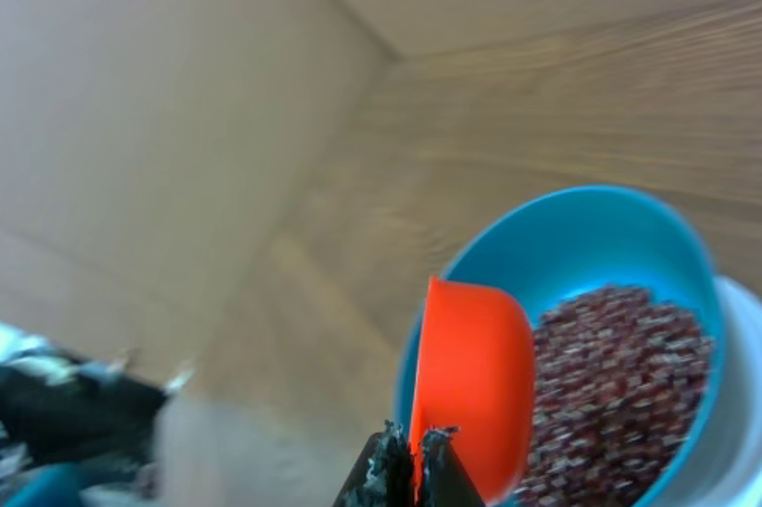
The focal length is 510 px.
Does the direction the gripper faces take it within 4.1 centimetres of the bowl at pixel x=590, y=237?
no
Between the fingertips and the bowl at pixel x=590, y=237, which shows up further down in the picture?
the fingertips
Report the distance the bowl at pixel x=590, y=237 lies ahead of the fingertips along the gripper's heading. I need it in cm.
17.5
